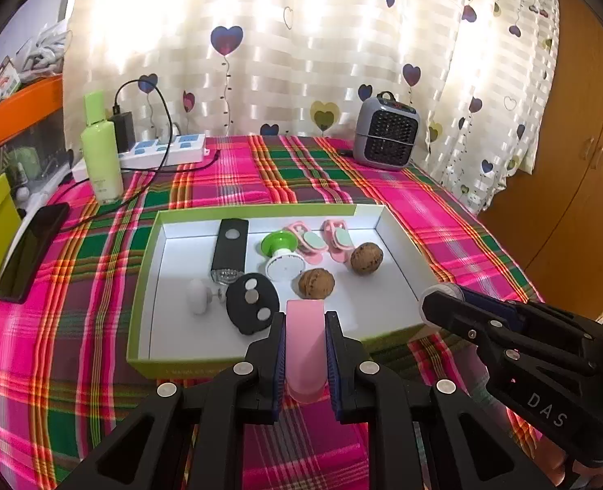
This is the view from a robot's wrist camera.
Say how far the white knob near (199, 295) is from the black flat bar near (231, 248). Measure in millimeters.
53 millimeters.
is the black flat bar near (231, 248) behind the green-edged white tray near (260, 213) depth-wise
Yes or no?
No.
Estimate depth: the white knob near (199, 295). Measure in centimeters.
16.7 centimeters.
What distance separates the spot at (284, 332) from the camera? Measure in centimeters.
10.2 centimeters.
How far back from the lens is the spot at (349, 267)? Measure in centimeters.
23.8 centimeters.
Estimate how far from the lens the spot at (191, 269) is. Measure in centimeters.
20.8 centimeters.
